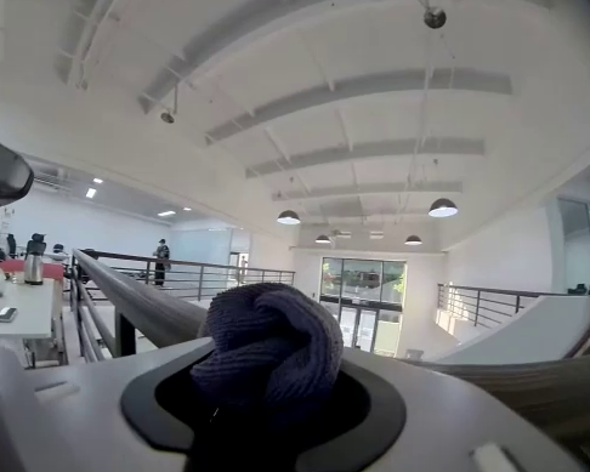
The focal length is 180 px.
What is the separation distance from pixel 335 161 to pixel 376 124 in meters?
1.063

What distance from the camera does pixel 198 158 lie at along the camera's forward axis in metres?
3.326

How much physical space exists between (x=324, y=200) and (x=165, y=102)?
4.564 meters

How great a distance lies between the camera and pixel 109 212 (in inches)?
170.33

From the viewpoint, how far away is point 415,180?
12.898 feet

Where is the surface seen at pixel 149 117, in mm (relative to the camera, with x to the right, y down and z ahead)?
(-2299, -2077, 2212)

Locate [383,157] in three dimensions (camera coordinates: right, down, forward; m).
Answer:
(1.655, -1.467, 3.243)

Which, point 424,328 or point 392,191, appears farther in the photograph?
point 424,328

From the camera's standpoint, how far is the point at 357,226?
6.351 m

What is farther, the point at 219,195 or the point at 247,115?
the point at 219,195

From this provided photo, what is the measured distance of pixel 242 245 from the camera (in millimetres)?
5336

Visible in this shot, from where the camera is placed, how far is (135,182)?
87.91 inches

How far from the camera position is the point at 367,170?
3.973m

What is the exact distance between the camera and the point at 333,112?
2.698 metres

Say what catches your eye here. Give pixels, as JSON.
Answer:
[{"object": "handrail", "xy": [140, 299]}, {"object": "cloth", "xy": [270, 347]}]

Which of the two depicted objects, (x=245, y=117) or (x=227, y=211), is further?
(x=227, y=211)

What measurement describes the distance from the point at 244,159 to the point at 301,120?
175.3 cm

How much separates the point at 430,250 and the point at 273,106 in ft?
19.098
